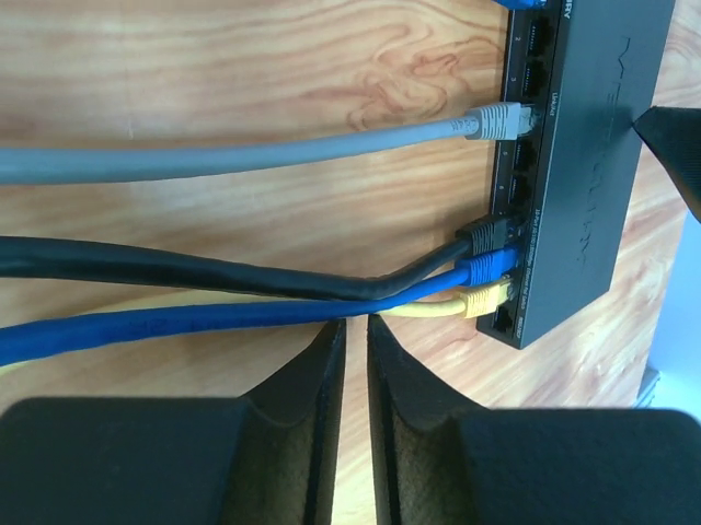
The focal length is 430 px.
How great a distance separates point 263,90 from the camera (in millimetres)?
111

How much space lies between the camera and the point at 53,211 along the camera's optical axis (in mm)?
89

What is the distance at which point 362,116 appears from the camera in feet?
0.439

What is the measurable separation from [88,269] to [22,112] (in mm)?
32

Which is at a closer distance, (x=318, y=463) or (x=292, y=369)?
(x=318, y=463)

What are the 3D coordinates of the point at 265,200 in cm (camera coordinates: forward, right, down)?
(12.1, -2.6, -1.8)

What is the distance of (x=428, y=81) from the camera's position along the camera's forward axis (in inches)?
5.82

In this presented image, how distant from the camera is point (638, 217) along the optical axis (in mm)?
332

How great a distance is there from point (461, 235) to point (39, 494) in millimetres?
156

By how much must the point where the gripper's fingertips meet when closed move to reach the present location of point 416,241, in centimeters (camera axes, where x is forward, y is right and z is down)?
(1.9, 2.4, -3.0)

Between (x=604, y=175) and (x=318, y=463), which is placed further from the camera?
(x=604, y=175)

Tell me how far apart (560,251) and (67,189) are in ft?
0.621

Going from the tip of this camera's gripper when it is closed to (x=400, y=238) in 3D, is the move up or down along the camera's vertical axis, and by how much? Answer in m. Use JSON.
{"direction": "up", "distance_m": 0.030}

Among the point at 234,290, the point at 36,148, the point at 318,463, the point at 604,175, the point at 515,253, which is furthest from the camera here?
the point at 604,175

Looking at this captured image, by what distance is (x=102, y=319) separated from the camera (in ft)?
0.306

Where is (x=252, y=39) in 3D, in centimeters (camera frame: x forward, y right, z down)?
(10.6, -2.6, -5.6)

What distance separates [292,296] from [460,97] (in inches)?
3.92

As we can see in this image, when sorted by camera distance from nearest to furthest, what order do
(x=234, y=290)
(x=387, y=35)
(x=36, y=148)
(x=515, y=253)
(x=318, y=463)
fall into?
(x=318, y=463) → (x=36, y=148) → (x=234, y=290) → (x=387, y=35) → (x=515, y=253)

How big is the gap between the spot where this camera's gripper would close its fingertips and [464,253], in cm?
5.4

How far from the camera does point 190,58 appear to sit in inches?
3.85

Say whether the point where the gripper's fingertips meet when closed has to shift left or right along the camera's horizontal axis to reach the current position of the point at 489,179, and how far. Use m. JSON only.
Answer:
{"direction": "right", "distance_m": 0.059}

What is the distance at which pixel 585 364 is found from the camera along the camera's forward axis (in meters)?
0.349

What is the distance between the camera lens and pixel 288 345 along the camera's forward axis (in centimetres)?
14.1

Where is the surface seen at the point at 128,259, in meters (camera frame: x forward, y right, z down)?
(0.092, -0.049, -0.001)

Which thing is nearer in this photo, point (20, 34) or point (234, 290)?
point (20, 34)

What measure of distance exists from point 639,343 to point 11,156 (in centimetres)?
52.8

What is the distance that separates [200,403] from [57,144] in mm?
81
